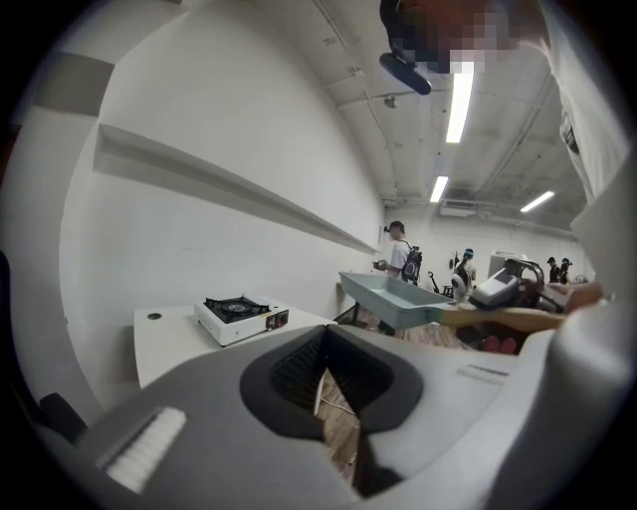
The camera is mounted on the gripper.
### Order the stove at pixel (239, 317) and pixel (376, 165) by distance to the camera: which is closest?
Closer: the stove at pixel (239, 317)

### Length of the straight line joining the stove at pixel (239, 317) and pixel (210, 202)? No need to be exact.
That's roughly 0.7 m.

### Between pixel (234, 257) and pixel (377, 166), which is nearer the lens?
Pixel (234, 257) is nearer the lens.

